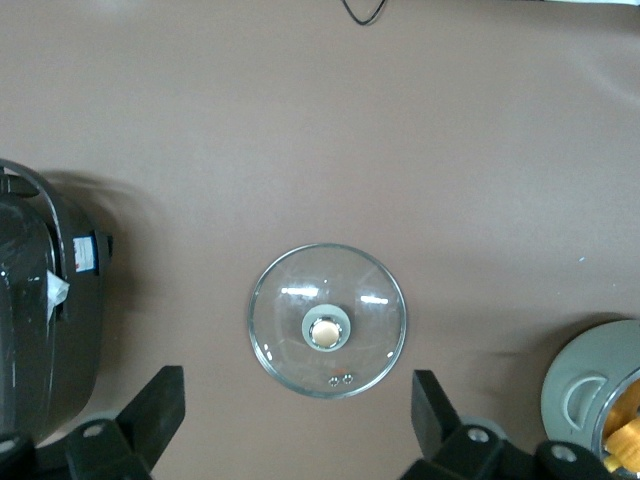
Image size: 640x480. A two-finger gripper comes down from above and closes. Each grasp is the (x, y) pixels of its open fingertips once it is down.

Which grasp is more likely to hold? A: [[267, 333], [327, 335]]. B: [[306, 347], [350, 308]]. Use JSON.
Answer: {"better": "B", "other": "finger_hits_object"}

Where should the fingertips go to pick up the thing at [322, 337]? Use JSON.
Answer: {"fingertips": [[296, 322], [356, 329]]}

